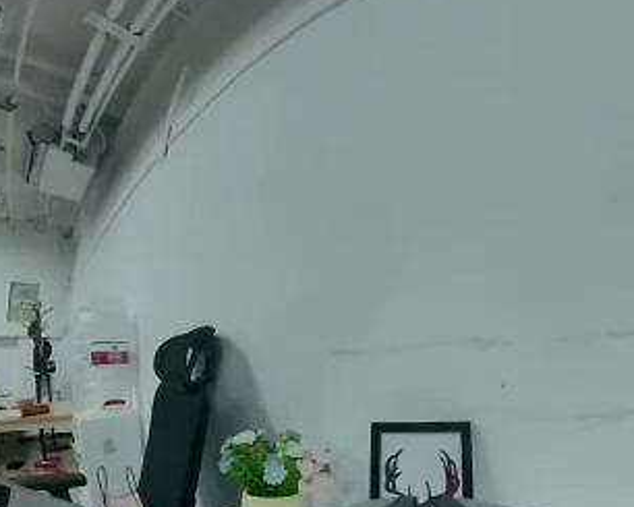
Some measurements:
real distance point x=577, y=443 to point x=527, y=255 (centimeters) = 27.4
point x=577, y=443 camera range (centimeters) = 24.9
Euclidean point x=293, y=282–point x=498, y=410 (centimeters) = 49.9
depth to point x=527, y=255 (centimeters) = 37.8
